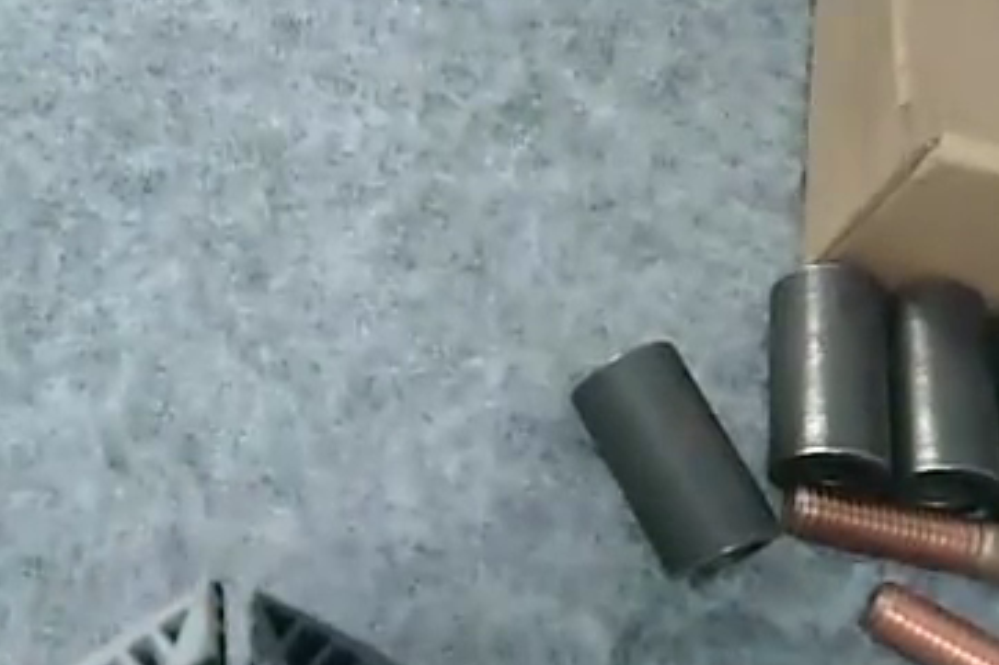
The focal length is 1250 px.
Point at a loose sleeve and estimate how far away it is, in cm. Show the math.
Location: (671, 453)
Opposite edges: (617, 359), (730, 562)
Span in pixels = √((730 - 617)² + (562 - 359)²) = 232 px
Physical span ≈ 3.2 cm
Depth = focal length × physical span / span in pixels = 1250 × 3.2 / 232 = 17.2 cm
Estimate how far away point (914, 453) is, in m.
0.18
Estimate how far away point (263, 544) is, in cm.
17.8
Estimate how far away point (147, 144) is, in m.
0.20
